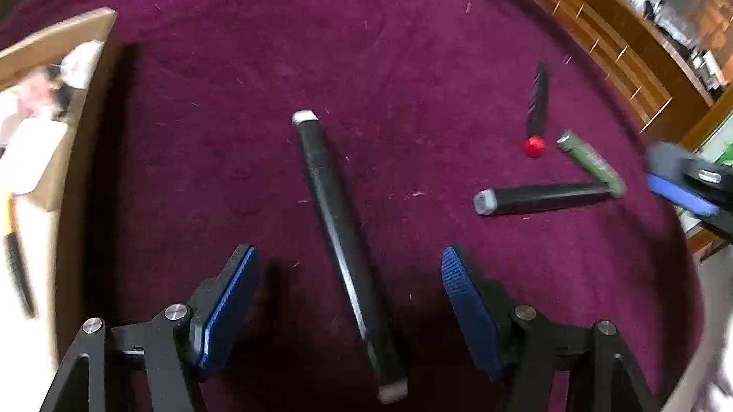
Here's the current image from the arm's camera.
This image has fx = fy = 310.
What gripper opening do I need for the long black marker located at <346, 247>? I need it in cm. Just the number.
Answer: 1.4
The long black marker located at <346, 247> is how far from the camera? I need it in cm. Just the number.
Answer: 13.0
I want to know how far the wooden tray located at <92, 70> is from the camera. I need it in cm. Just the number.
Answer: 13.8
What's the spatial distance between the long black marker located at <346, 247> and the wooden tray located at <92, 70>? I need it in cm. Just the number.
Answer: 18.6
